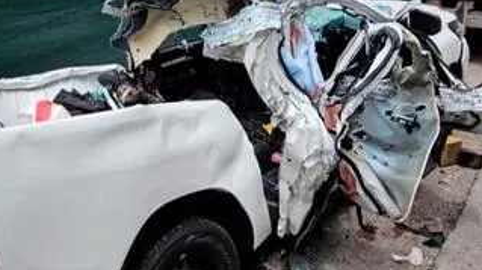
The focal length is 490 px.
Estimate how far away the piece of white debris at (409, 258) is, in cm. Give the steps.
Endpoints: (392, 260), (422, 251)
True size ≈ 21.0 cm
Size in the image = √((422 - 392)² + (260 - 251)²) = 31 px
Depth = focal length × true size / size in the image = 490 × 21.0 / 31 = 331.9 cm
